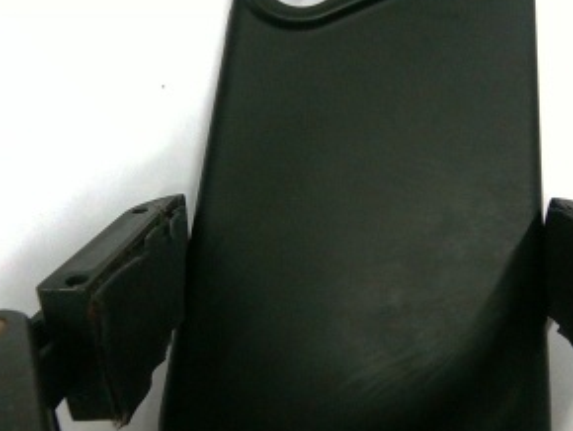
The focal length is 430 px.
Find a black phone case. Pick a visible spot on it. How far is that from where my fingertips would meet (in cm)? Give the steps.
Where the fingertips would meet: pixel (360, 236), depth ~ 11.4 cm
Black phone case: pixel (360, 339), depth ~ 8.1 cm
Forward = object depth - fingertip depth = 8.1 - 11.4 = -3.3 cm
Right of the fingertips ~ -0.3 cm
Down from the fingertips ~ 1.7 cm
Straight-line distance = sqrt(forward**2 + right**2 + down**2) = sqrt((-3.3)**2 + (-0.3)**2 + 1.7**2) = 3.7 cm
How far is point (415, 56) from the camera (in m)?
0.095
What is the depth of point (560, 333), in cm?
8.1
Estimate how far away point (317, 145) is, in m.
0.090
